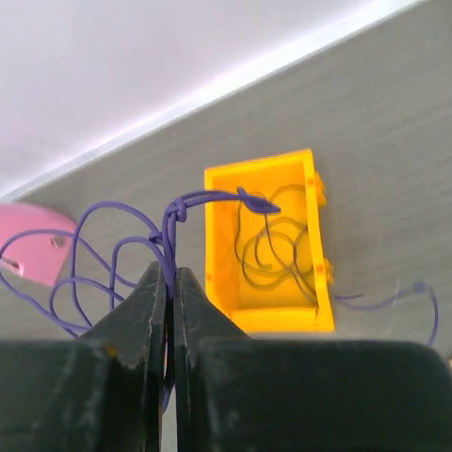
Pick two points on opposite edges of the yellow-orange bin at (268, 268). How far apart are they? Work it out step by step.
Physical size ≈ 11.7 cm
Opposite edges: (206, 245), (320, 240)
Size in the image = √((320 − 206)² + (245 − 240)²) = 114 px
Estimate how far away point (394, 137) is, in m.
0.455
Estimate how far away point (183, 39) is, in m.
0.495
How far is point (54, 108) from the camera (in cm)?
56.2
